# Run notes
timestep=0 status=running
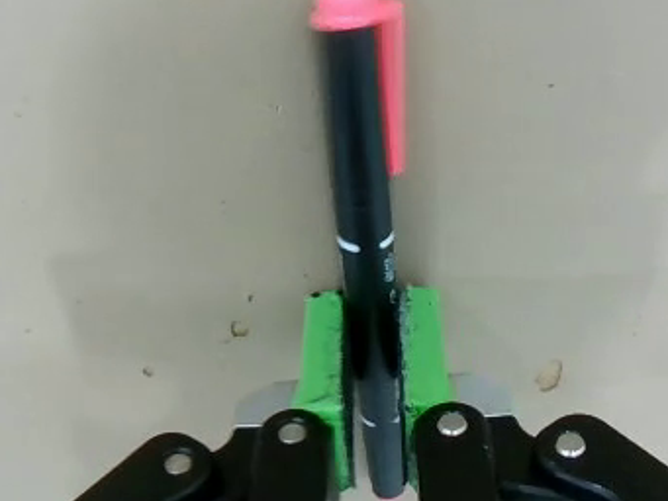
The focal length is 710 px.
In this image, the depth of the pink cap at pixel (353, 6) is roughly 11 cm.
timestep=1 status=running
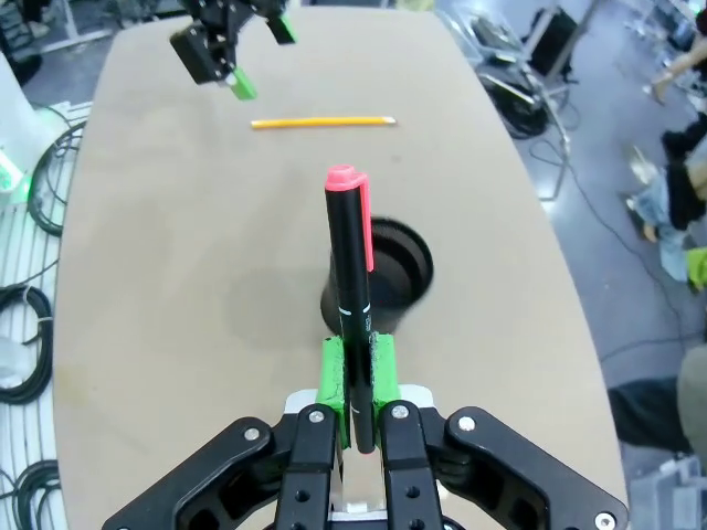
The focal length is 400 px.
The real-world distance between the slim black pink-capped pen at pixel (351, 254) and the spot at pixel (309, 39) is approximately 57 cm.
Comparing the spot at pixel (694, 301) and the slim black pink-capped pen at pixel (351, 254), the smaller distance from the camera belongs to the slim black pink-capped pen at pixel (351, 254).
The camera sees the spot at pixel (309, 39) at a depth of 55 cm.
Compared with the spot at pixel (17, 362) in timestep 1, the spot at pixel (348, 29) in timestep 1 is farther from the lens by 18 cm.
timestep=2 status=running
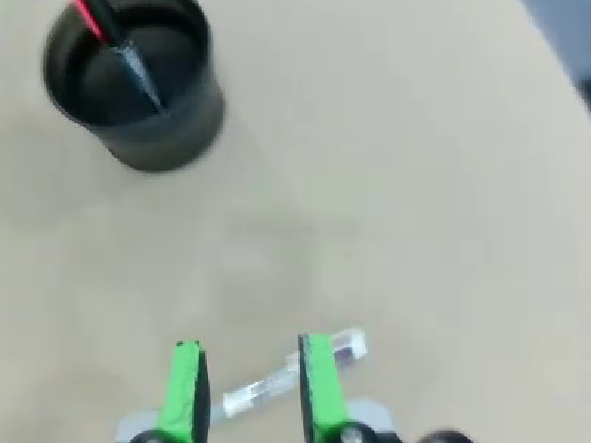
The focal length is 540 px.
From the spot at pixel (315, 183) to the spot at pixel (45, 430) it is 23 cm.
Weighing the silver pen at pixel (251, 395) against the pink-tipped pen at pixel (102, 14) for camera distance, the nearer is the pink-tipped pen.
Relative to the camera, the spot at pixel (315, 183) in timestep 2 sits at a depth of 33 cm.
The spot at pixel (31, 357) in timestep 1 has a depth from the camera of 41 cm.
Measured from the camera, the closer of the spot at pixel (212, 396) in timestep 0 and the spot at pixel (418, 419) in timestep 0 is the spot at pixel (418, 419) in timestep 0.
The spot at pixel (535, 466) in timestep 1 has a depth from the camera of 8 cm.
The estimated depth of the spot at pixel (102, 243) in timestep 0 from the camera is 14 cm.
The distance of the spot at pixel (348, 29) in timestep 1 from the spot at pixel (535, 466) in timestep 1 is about 67 cm.
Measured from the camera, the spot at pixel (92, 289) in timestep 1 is 35 cm away.
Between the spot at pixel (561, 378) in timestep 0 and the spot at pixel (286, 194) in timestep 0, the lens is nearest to the spot at pixel (286, 194) in timestep 0.
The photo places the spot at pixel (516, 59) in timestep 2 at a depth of 35 cm.
